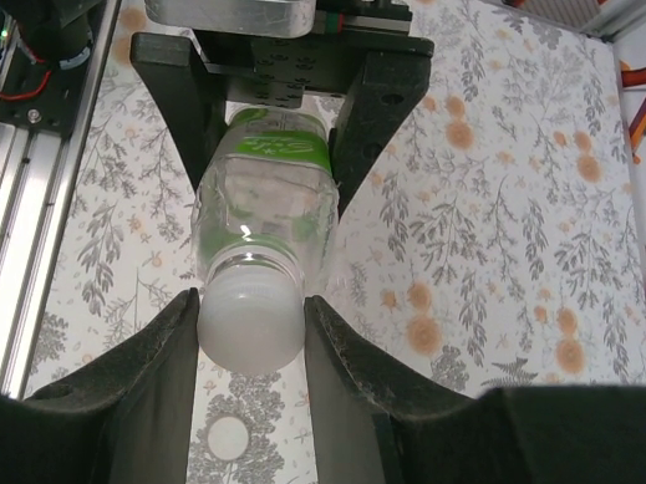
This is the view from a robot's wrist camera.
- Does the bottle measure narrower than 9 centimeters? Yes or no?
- yes
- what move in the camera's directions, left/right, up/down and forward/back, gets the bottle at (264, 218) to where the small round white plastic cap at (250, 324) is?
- left 0.4 centimeters, down 3.2 centimeters and back 4.1 centimeters
